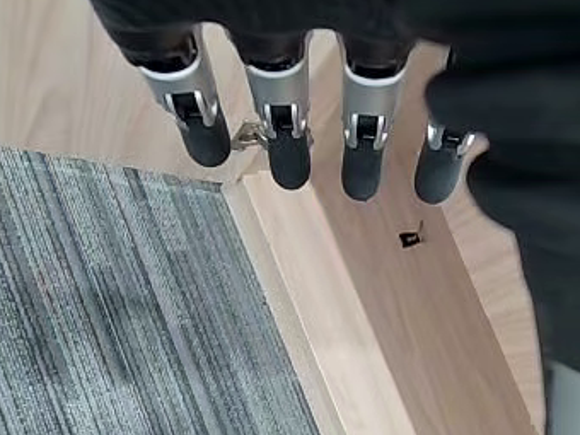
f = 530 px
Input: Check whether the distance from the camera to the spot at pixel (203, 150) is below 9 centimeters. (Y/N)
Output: N
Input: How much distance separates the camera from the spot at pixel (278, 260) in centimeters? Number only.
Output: 70.1
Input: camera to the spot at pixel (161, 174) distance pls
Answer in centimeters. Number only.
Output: 74.2
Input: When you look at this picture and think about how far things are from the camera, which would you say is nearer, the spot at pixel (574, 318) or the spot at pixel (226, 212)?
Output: spot at pixel (574, 318)
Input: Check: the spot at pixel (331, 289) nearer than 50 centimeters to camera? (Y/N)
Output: N
